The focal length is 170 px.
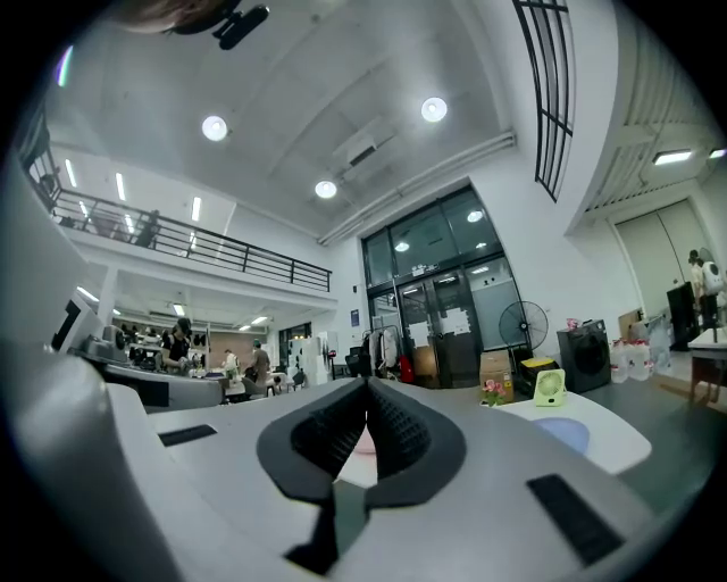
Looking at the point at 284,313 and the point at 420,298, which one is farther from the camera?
the point at 284,313

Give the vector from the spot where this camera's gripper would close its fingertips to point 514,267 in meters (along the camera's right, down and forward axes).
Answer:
(2.838, -0.600, 2.680)

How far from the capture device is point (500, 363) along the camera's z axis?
7.947ft

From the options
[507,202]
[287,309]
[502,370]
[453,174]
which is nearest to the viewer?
[502,370]

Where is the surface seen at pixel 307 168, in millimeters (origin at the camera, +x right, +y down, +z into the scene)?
(-1738, -3548, 4050)

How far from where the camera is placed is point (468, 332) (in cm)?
341.0

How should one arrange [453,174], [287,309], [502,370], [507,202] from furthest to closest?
[287,309], [453,174], [507,202], [502,370]

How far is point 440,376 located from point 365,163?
220.38 inches

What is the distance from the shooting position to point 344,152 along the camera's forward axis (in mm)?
3641

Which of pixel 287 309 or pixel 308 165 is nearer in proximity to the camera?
pixel 308 165

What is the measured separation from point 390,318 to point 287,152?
526.2cm

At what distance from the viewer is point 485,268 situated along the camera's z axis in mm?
3386

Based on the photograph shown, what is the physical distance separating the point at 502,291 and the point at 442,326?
5.024 feet

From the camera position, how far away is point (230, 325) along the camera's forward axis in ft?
21.130

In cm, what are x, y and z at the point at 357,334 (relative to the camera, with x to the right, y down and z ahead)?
(-35.3, 114.4, 494.8)

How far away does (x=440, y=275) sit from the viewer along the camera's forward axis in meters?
4.028

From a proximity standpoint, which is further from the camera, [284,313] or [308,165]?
[284,313]

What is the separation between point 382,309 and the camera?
198.21 inches

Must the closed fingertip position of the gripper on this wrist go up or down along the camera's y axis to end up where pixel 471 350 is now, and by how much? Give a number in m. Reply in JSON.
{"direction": "down", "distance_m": 1.124}

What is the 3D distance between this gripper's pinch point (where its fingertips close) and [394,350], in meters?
4.180

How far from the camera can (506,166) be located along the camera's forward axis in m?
2.930

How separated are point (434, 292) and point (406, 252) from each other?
1.493 m

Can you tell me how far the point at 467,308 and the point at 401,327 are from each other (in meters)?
1.694

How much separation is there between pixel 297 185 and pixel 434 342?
19.184 ft

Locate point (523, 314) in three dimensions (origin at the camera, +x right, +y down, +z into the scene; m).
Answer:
(2.960, 0.361, 2.674)

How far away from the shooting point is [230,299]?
3703 millimetres

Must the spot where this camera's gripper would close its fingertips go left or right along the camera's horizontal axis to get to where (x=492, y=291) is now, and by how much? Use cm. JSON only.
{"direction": "right", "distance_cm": 262.4}
